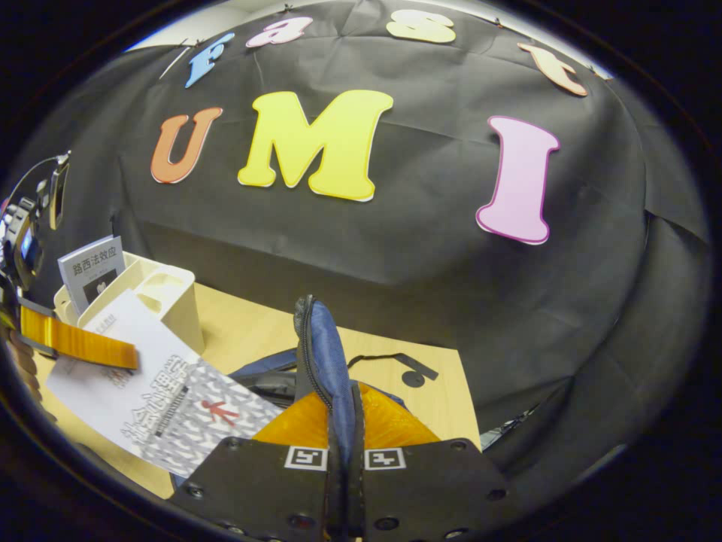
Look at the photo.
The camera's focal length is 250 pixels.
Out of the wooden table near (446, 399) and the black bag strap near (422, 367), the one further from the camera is the black bag strap.
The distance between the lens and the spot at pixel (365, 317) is 623 mm.
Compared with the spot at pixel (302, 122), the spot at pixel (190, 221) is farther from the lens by 122 mm.
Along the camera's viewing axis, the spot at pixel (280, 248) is 580 mm out.
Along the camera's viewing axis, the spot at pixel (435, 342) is 631 mm out.
